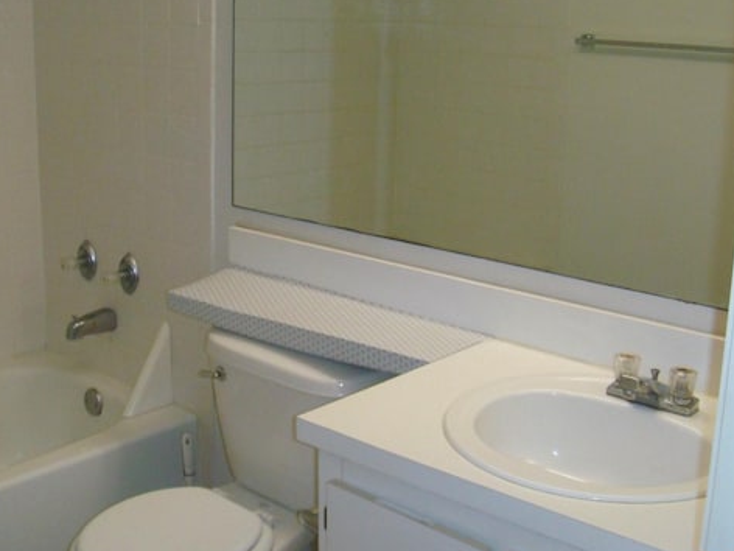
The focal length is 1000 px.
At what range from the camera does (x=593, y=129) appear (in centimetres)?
271

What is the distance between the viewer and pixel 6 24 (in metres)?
2.81

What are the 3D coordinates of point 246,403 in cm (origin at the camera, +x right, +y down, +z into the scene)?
(-26, 28, 219)

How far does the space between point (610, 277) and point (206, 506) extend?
3.09ft

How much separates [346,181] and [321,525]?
124 centimetres

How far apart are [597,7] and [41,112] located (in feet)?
5.27

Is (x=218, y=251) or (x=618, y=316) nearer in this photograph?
(x=618, y=316)

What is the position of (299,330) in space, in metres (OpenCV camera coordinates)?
(-0.14, 0.11, 2.03)

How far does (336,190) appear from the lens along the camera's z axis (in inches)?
104

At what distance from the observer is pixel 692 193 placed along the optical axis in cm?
249

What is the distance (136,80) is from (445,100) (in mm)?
916

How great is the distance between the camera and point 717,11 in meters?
2.47

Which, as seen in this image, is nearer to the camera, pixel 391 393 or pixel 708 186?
pixel 391 393

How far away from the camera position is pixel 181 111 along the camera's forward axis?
2492mm

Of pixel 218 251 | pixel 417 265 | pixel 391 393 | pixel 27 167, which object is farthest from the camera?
pixel 27 167

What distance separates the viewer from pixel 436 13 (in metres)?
2.94

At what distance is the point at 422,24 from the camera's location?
296 centimetres

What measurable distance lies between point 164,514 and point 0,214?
4.13 feet

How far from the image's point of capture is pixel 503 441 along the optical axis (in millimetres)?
1692

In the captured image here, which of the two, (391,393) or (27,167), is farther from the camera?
(27,167)

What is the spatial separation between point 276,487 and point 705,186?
4.17ft

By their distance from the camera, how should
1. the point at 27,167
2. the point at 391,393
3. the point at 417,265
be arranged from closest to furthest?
the point at 391,393 → the point at 417,265 → the point at 27,167

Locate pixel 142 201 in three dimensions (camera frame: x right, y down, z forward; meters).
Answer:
(-0.59, -0.19, 2.62)
